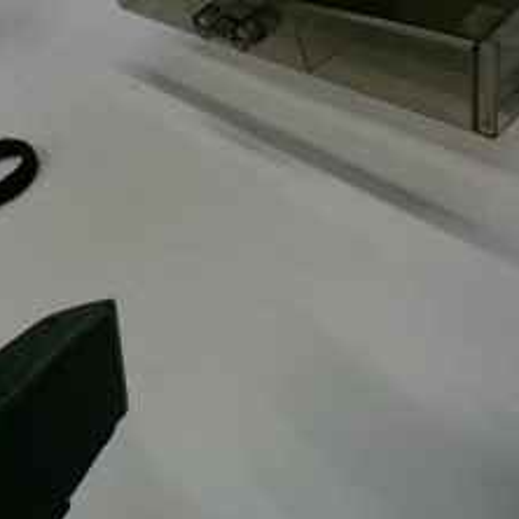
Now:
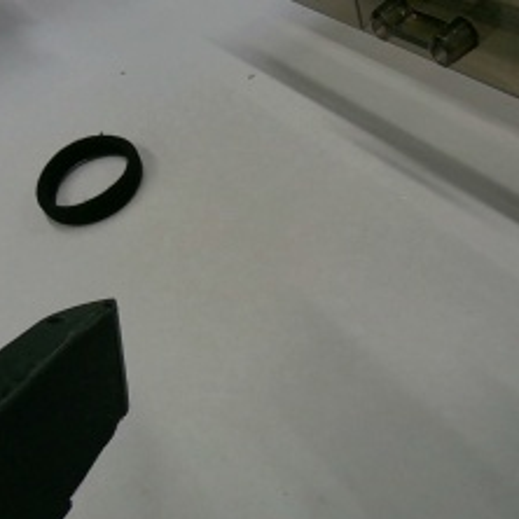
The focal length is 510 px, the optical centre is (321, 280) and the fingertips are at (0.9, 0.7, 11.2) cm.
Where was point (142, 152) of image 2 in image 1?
[38, 150]
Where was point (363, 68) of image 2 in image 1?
[223, 73]
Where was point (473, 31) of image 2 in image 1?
[259, 24]
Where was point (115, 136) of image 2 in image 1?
[15, 139]
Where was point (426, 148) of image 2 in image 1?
[263, 126]
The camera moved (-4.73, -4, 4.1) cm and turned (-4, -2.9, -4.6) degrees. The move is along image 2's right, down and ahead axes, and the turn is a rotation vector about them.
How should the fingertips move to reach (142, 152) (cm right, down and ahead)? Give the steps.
Match in image 1: (38, 150)
Lens distortion: small
Without the rotation = (38, 150) rotated by (4, 2.9, 4.6) degrees = (78, 94)
Disparity in x = 78 − 142 = -64 px
Pixels from centre = 78 − 321 = -243 px
Depth = (focal length × move right − pixels from centre × move ahead) ÷ disparity = (510 × (-4.73) − (-243) × 4.1) ÷ (-64) = (-2412.3 − (-996.3)) ÷ (-64) = -1416 ÷ (-64) = 22.1 cm
Right of the camera = (x − centre x) × depth ÷ focal length = (142 − 321) × 22.1 ÷ 510 = -7.8 cm
Down from the camera = (y − centre y) × depth ÷ focal length = (152 − 280) × 22.1 ÷ 510 = -5.5 cm
From the fingertips = (right, down, depth) − fingertips = (-7.8, -5.5, 22.1) − (0.9, 0.7, 11.2) = (-8.7, -6.2, 10.9) cm
Would the fingertips close on that exact spot? no
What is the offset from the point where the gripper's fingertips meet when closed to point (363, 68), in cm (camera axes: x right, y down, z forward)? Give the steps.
Match in image 1: (223, 73)
Lens distortion: small
Without the rotation = (223, 73) rotated by (4, 2.9, 4.6) degrees = (266, 26)
Disparity in x = 266 − 363 = -97 px
Pixels from centre = 266 − 321 = -55 px
Depth = (focal length × move right − pixels from centre × move ahead) ÷ disparity = (510 × (-4.73) − (-55) × 4.1) ÷ (-97) = (-2412.3 − (-225.5)) ÷ (-97) = -2186.8 ÷ (-97) = 22.5 cm
Right of the camera = (x − centre x) × depth ÷ focal length = (363 − 321) × 22.5 ÷ 510 = 1.9 cm
Down from the camera = (y − centre y) × depth ÷ focal length = (68 − 280) × 22.5 ÷ 510 = -9.4 cm
From the fingertips = (right, down, depth) − fingertips = (1.9, -9.4, 22.5) − (0.9, 0.7, 11.2) = (1.0, -10.1, 11.3) cm
Would the fingertips close on that exact spot? no
